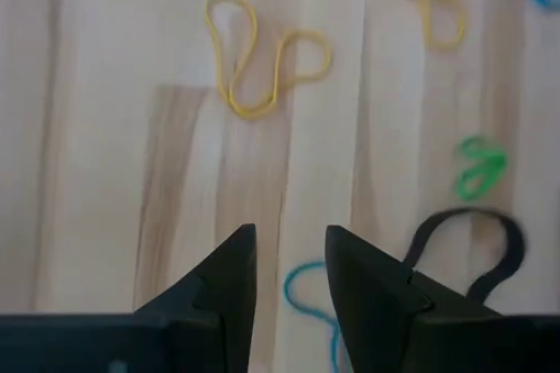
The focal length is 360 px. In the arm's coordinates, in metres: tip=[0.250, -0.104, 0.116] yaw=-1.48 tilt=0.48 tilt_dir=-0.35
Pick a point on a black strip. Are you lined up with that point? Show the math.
Black strip: pixel (507, 266)
Spot straight below the gripper: (238, 225)
Gap right in the picture ~ 0.191 m
Gap up in the picture ~ -0.032 m
Picture right, in the arm's axes = (cos(yaw), sin(yaw)) = (cos(-1.48), sin(-1.48)) = (0.091, -0.996)
Picture up, in the arm's axes = (-sin(yaw), cos(yaw)) = (0.996, 0.091)
Move = gap right * picture right + gap up * picture up = 0.191 * (0.091, -0.996) + (-0.032) * (0.996, 0.091) = (-0.014, -0.193) m
New position = tip + move = (0.250, -0.104) + (-0.014, -0.193) = (0.236, -0.297) m
Length of the move = sqrt((-0.014)**2 + (-0.193)**2) = 0.194 m
Lined up (within 0.02 m)? 0.194 >= 0.02, so no
